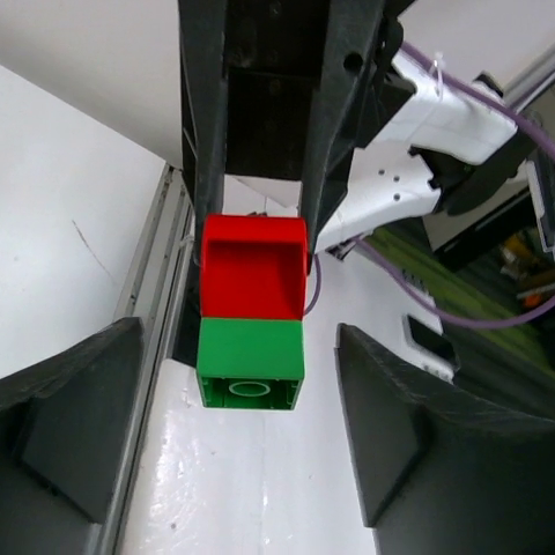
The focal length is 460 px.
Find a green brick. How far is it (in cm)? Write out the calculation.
Position in the image: (250, 359)
Edge pixels: (198, 362), (303, 365)
Size in the image = sqrt((303 - 198)**2 + (365 - 362)**2) = 105 px
Physical size ~ 3.1 cm
Distance from the camera = focal length * physical size / size in the image = 460 * 3.1 / 105 = 13.6 cm
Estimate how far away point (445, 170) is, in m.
0.48
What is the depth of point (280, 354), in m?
0.13
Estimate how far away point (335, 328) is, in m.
0.75
